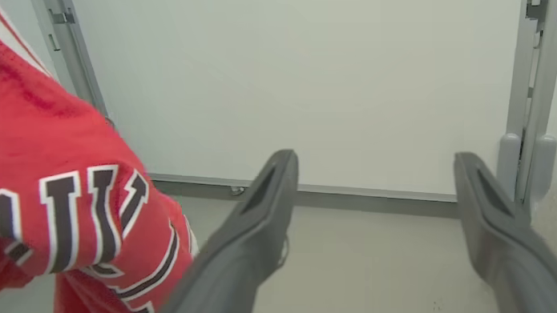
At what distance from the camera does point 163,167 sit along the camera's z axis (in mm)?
1097

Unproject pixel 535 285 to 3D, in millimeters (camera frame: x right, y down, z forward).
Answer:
(45, 23, 63)

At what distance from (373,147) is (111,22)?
0.648 metres

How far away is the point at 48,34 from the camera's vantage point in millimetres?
877

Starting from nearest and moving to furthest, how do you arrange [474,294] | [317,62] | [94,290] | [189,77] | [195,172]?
1. [94,290]
2. [474,294]
3. [317,62]
4. [189,77]
5. [195,172]

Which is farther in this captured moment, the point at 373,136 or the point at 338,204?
the point at 338,204

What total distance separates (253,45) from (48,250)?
0.725 m

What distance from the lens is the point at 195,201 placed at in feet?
3.670

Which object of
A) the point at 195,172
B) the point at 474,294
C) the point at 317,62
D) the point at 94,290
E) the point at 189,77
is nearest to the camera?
the point at 94,290

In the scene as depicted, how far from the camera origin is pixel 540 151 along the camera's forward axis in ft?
2.268

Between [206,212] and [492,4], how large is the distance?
0.818 m

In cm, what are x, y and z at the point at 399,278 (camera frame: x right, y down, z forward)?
(23.4, 23.9, 75.0)

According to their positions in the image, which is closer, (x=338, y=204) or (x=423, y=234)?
(x=423, y=234)

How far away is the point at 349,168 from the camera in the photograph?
0.892 meters

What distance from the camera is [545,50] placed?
62.2 cm

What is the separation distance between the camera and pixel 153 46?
932mm

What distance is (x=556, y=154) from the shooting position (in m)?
0.693

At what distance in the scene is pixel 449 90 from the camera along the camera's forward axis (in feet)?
2.372

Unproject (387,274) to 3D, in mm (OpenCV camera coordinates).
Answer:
(214, 234, 763)

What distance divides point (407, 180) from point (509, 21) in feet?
1.293

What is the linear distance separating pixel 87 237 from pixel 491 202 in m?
0.153

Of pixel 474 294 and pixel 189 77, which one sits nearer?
pixel 474 294

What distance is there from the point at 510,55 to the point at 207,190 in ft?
2.726
